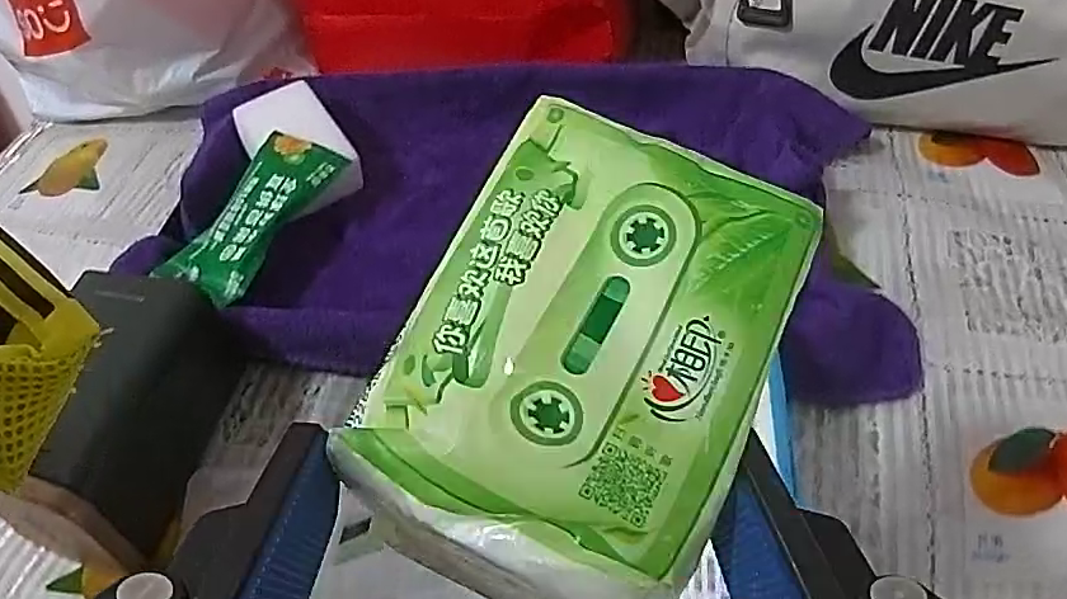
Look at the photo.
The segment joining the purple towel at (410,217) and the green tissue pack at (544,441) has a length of 330 millimeters.
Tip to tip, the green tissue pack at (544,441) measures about 75 millimeters.
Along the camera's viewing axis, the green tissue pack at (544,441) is 106 millimeters out.
